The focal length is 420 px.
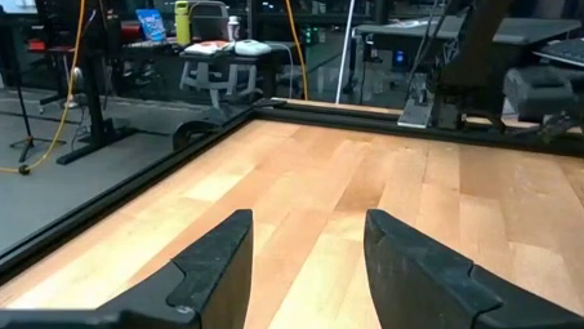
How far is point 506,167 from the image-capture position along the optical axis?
0.631 meters

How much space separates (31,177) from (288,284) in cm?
274.1

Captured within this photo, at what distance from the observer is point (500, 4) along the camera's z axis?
557 mm

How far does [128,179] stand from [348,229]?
0.285 meters

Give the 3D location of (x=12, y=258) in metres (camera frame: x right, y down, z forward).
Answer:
(-0.261, 0.088, 0.376)

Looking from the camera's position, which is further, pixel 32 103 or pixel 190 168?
pixel 32 103

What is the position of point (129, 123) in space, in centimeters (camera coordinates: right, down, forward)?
(-137.9, -34.9, 346.4)

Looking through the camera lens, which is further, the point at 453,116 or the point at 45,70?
the point at 45,70

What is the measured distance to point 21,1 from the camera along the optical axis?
11.922 ft

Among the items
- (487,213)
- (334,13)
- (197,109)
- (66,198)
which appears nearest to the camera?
(487,213)

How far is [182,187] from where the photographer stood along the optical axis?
54.9 centimetres

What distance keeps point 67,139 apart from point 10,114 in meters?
1.116

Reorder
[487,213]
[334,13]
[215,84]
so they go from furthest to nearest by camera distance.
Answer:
[334,13]
[215,84]
[487,213]

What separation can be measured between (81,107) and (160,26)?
1.452 m

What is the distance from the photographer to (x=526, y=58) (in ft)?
3.383

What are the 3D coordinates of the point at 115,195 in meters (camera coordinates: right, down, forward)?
(-0.213, 0.037, 0.494)

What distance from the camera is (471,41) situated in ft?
2.019

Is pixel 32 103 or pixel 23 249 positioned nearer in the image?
pixel 23 249

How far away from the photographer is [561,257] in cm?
42.2

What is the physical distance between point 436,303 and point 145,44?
2617mm

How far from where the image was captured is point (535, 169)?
2.041 feet

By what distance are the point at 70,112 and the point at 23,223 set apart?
1.832 metres

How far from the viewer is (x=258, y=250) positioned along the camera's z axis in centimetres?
42.2
